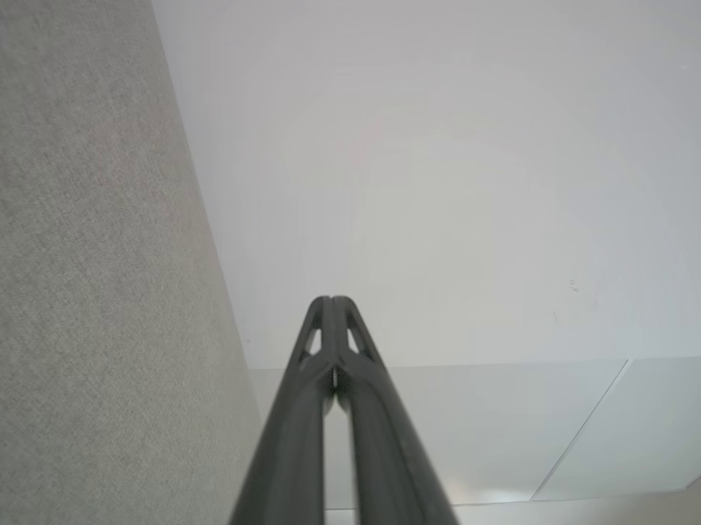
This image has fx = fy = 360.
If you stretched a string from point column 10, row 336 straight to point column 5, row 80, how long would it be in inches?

4.1

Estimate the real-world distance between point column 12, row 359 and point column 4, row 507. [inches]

2.3

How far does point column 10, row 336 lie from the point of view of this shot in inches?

5.2

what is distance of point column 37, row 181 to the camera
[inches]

5.7

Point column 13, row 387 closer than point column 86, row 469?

Yep

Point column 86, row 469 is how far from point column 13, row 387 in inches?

2.5

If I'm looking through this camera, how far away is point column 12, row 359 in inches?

5.2

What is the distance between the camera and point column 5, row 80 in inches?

5.1

